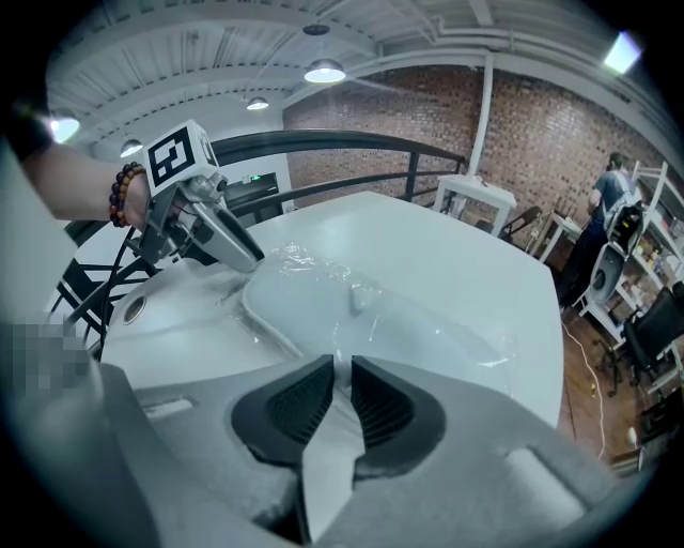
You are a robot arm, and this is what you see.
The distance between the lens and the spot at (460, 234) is 30.8 centimetres.
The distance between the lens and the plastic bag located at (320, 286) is 20.1 centimetres.
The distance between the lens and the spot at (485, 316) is 16.1 centimetres.
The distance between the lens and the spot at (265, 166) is 445.6 centimetres.
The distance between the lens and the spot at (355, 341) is 14.9 centimetres.
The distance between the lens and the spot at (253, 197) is 461.9 centimetres.
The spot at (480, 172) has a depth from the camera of 163.5 centimetres.
